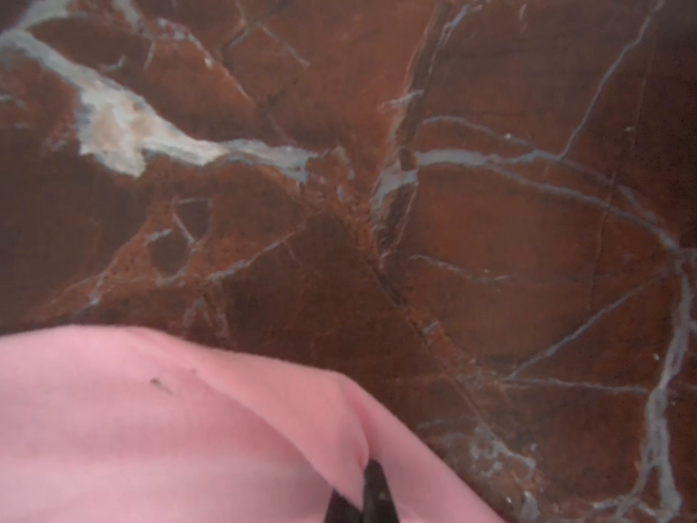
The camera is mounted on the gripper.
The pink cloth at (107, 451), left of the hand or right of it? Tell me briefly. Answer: I'd say left.
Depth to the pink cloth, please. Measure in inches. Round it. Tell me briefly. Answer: I'd estimate 3 inches.
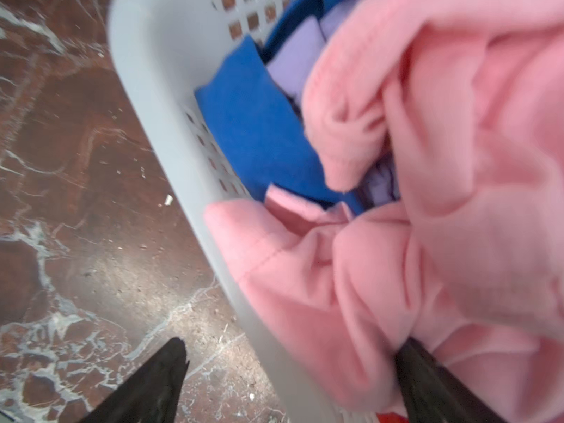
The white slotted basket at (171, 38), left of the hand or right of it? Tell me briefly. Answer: I'd say left.
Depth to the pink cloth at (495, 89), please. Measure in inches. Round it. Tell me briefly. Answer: I'd estimate 3 inches.
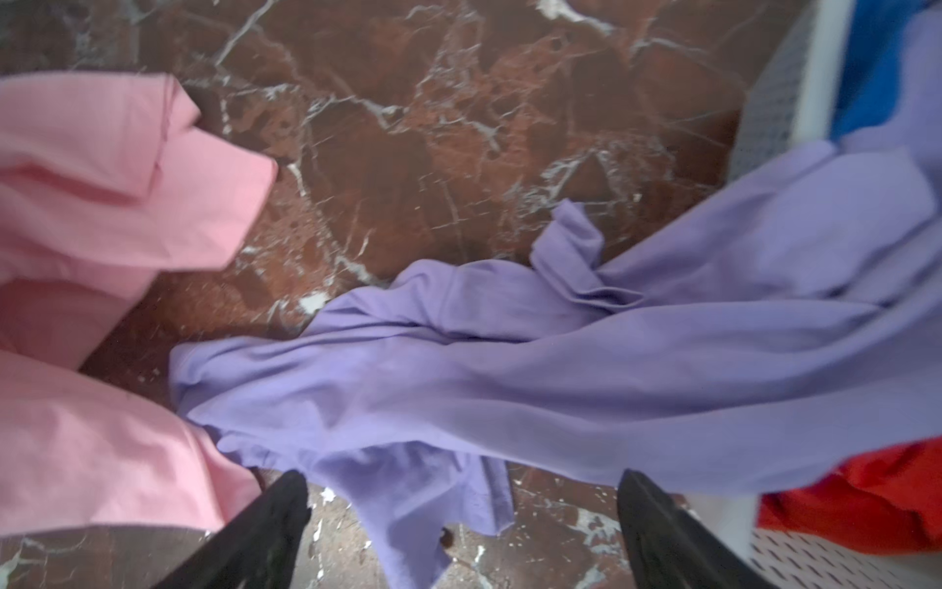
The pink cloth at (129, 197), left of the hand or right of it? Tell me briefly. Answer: I'd say left.
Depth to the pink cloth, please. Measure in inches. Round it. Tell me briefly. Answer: I'd estimate 10 inches.
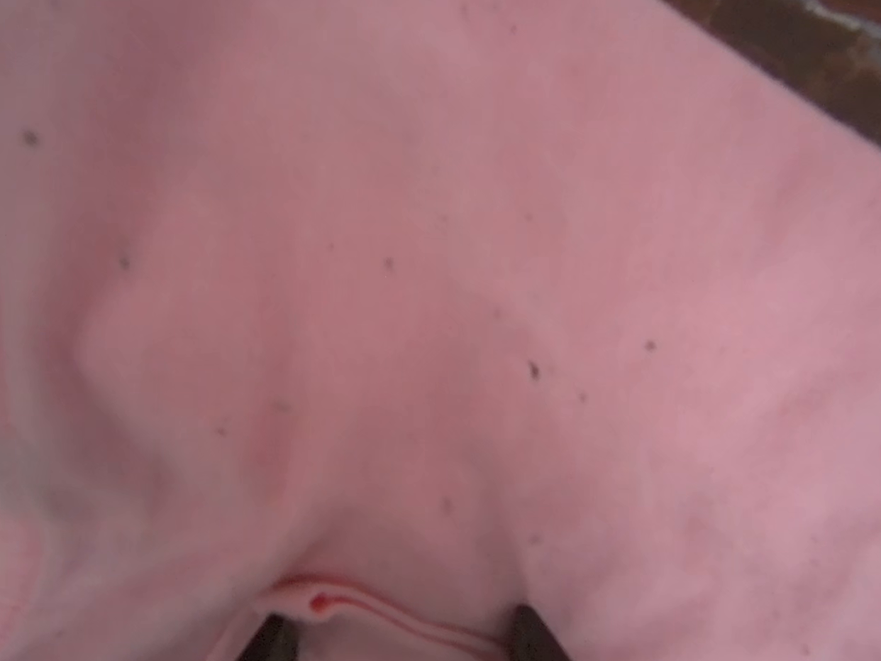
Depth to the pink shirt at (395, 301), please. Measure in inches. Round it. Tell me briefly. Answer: I'd estimate 3 inches.
